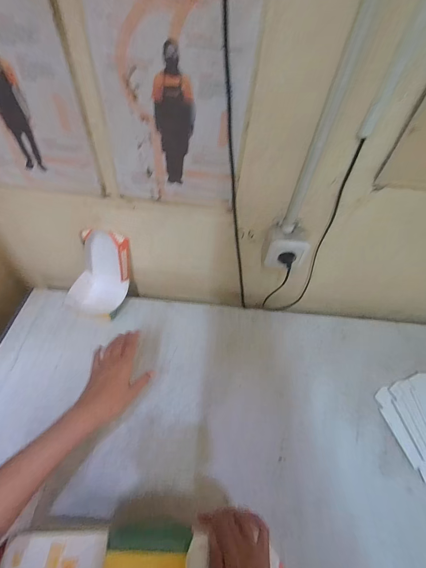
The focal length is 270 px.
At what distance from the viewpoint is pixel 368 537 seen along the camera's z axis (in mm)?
436

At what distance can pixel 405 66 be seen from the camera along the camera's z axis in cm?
33.4

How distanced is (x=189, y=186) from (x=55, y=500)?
0.55 meters

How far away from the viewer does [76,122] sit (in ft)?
1.38

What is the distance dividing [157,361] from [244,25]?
0.56 metres

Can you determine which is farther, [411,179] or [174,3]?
[411,179]

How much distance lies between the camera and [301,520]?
0.44m

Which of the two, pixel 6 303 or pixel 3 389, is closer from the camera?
pixel 3 389

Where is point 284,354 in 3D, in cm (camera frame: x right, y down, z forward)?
(16.0, 15.7, 61.5)

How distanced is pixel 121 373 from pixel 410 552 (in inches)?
21.00

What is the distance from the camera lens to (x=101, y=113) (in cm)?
40.9

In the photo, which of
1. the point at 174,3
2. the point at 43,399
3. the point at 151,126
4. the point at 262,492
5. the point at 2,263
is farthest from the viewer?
the point at 2,263

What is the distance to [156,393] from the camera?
0.54 meters

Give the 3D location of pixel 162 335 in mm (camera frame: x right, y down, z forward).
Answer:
(-113, 115, 618)

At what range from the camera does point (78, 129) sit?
0.43 m

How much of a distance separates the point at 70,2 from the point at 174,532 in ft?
2.33

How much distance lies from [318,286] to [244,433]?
403mm

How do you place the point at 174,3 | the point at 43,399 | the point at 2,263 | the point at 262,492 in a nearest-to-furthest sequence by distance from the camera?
the point at 174,3 < the point at 262,492 < the point at 43,399 < the point at 2,263

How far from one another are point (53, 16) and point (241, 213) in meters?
0.36

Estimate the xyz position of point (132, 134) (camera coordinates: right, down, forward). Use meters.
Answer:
(-0.126, -0.233, 0.426)

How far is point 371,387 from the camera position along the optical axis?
1.926 feet

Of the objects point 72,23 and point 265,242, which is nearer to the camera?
point 72,23

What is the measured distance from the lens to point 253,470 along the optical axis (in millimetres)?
478
